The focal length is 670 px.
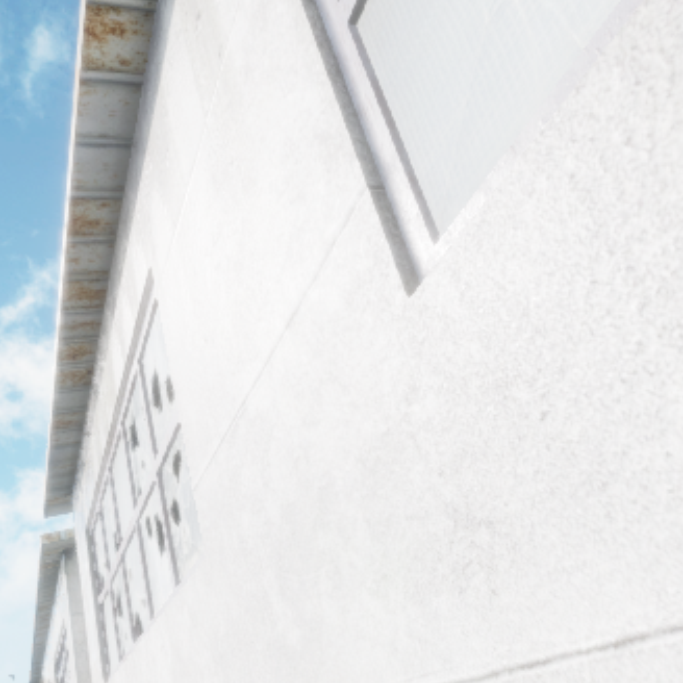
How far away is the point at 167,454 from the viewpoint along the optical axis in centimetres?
471

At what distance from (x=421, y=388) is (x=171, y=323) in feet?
8.84

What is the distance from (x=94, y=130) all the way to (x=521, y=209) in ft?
13.5

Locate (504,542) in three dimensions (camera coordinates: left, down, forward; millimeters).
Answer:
(-369, 463, 1487)

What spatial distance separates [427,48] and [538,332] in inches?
177

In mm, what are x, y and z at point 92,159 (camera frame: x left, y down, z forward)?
(1825, -1286, 5003)

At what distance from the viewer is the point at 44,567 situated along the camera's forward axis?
12706mm

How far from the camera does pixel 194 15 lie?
3580 mm

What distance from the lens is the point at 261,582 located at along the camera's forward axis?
2838 millimetres

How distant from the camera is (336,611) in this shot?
2207 millimetres

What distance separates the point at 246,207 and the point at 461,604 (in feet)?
6.38

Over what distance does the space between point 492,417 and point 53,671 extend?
1989 centimetres

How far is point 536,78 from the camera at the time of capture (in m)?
6.11

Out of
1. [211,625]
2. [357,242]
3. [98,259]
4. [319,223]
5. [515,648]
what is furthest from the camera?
[98,259]

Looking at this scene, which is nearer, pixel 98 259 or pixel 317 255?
pixel 317 255

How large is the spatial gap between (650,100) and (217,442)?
2.61 meters

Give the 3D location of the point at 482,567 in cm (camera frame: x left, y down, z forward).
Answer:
(-33, 55, 155)

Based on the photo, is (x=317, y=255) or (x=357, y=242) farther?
(x=317, y=255)

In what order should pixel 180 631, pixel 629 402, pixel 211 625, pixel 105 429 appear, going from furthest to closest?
pixel 105 429 → pixel 180 631 → pixel 211 625 → pixel 629 402

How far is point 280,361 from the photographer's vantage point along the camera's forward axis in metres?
2.64

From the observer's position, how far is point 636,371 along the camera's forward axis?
1.22 meters

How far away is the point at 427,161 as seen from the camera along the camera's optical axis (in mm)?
6486

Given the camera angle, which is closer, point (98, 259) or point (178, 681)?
point (178, 681)
